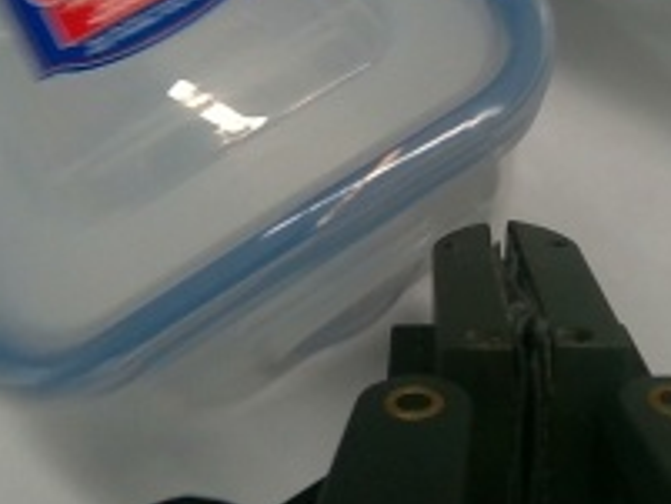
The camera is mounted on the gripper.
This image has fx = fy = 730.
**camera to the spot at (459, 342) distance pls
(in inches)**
3.0 inches, roughly.

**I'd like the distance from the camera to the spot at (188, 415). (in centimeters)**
It's about 14.0 centimeters away.

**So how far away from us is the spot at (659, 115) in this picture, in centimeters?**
Roughly 14.2 centimeters from the viewpoint.

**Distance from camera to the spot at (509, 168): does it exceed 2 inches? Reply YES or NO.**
YES

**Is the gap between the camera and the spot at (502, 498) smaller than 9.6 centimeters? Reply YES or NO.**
YES

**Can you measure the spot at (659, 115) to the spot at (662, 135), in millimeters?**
roughly 5 millimeters

